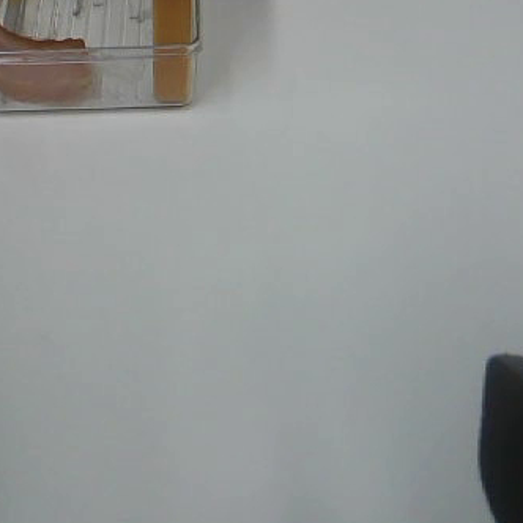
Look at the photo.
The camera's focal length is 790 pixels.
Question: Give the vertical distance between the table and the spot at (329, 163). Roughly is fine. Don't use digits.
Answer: Zero inches.

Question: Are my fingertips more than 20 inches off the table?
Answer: No.

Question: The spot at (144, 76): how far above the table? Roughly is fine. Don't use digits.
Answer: One inch.

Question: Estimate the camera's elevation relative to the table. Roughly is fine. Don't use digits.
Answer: Thirteen inches.

